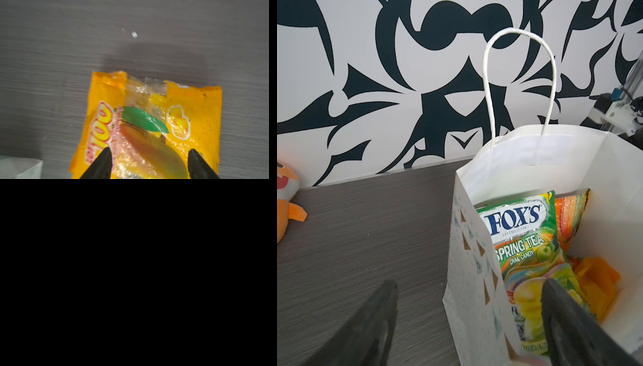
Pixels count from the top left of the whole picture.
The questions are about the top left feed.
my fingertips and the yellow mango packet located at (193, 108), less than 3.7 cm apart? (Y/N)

N

